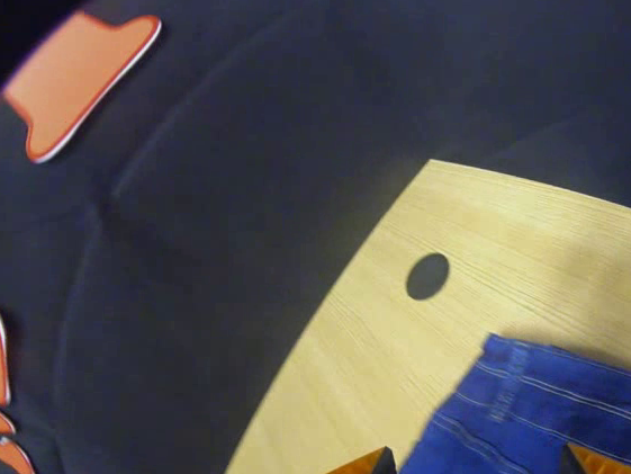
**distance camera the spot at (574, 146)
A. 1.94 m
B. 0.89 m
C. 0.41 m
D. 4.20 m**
C

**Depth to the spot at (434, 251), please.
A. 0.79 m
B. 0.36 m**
B

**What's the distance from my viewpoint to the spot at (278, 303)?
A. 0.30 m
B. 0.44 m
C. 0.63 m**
B

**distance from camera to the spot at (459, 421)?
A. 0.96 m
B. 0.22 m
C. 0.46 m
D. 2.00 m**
B

